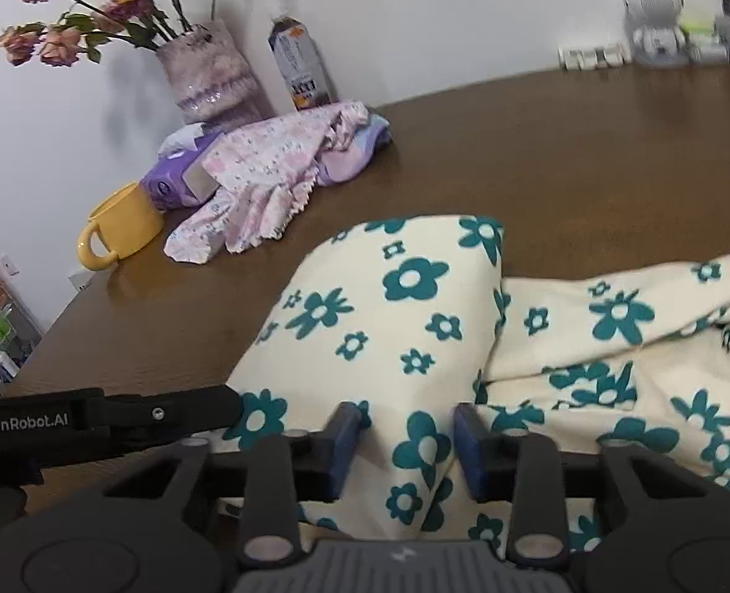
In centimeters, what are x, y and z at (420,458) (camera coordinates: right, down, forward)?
(1.9, 5.6, 15.2)

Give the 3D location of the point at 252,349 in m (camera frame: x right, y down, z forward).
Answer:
(-0.056, 0.026, 0.224)

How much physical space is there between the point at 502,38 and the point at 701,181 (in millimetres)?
452

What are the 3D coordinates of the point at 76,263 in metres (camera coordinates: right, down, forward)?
(-0.901, -0.104, 1.232)

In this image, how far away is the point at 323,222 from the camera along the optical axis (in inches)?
16.66

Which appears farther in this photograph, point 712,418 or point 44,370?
point 44,370

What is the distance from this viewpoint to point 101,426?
5.60 inches

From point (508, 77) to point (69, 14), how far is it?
28.15 inches

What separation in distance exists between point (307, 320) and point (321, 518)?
9.6cm

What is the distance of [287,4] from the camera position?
2.092 ft

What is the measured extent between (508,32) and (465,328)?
0.596 meters

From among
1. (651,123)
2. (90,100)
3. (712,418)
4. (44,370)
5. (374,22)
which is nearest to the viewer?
(712,418)

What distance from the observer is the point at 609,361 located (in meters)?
0.178

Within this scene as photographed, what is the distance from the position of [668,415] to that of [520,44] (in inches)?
24.84

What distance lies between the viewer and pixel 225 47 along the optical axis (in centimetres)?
63.5

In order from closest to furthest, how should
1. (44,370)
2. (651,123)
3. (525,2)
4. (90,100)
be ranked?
(651,123) → (44,370) → (525,2) → (90,100)

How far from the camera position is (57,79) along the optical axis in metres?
0.820

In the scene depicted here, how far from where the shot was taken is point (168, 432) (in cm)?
15.9

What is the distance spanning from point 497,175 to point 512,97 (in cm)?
22.4

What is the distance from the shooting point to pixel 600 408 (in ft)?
0.527

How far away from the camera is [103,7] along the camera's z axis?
0.557 m

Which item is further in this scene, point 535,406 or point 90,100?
point 90,100

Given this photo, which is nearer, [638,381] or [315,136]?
[638,381]
